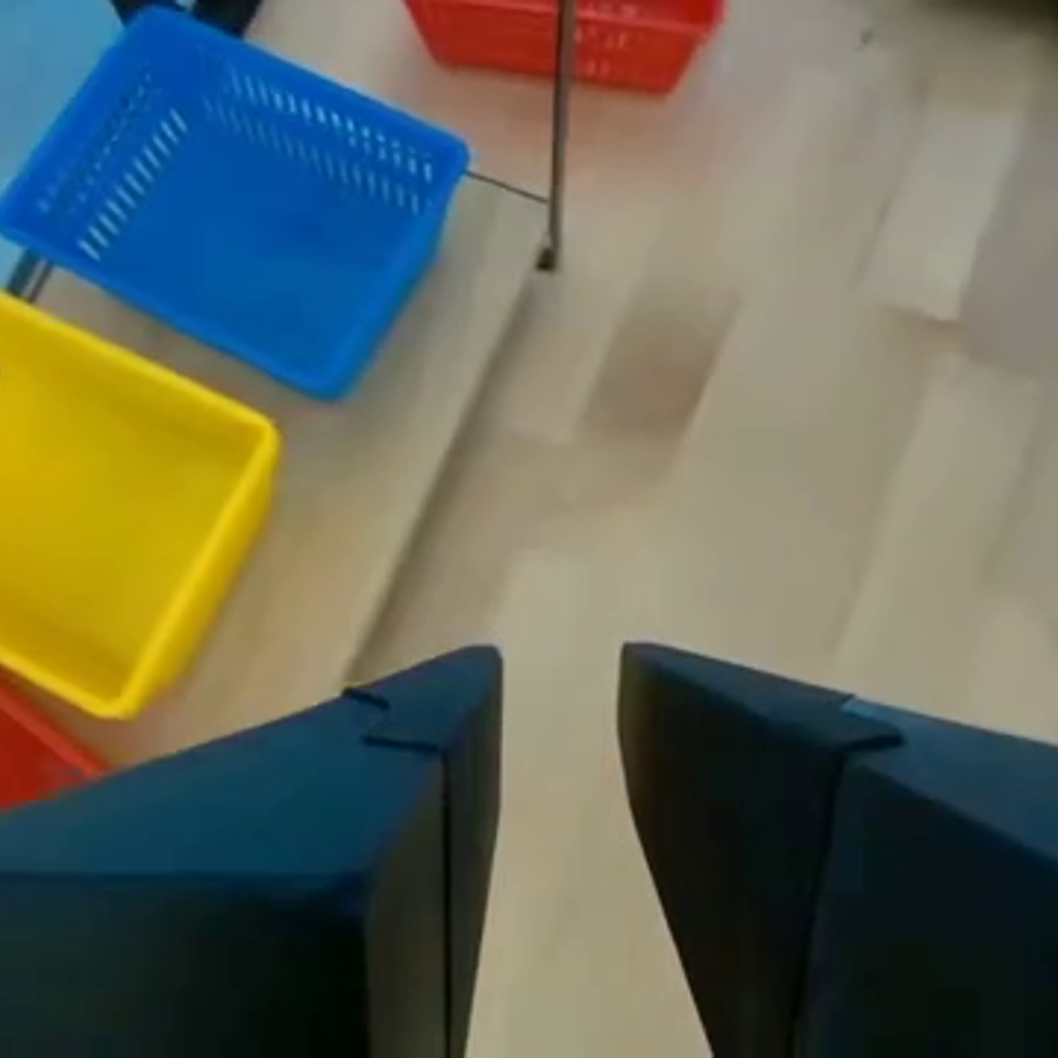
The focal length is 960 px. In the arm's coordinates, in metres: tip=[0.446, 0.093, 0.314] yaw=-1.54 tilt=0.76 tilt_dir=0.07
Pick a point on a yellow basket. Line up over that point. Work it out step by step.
Yellow basket: at (30, 483)
Going straight down, the gripper lands at: (522, 881)
Offset right in the image ~ -0.196 m
Offset up in the image ~ 0.146 m
Image right, in the arm's axes = (cos(yaw), sin(yaw)) = (cos(-1.54), sin(-1.54)) = (0.031, -1.000)
Image up, in the arm's axes = (-sin(yaw), cos(yaw)) = (1.000, 0.031)
Move = offset right * image right + offset up * image up = -0.196 * (0.031, -1.000) + 0.146 * (1.000, 0.031) = (0.140, 0.201) m
Goal = tip + move = (0.446, 0.093) + (0.140, 0.201) = (0.586, 0.294) m
Length of the move = sqrt(0.140**2 + 0.201**2) = 0.245 m
Lined up before moving (within 0.02 m)? 0.245 >= 0.02, so no
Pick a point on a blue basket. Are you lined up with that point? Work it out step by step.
Blue basket: at (239, 192)
Going straight down, the gripper lands at: (522, 881)
Offset right in the image ~ -0.121 m
Offset up in the image ~ 0.285 m
Image right, in the arm's axes = (cos(yaw), sin(yaw)) = (cos(-1.54), sin(-1.54)) = (0.031, -1.000)
Image up, in the arm's axes = (-sin(yaw), cos(yaw)) = (1.000, 0.031)
Move = offset right * image right + offset up * image up = -0.121 * (0.031, -1.000) + 0.285 * (1.000, 0.031) = (0.281, 0.130) m
Goal = tip + move = (0.446, 0.093) + (0.281, 0.130) = (0.727, 0.223) m
Length of the move = sqrt(0.281**2 + 0.130**2) = 0.310 m
Lined up (within 0.02 m)? 0.310 >= 0.02, so no
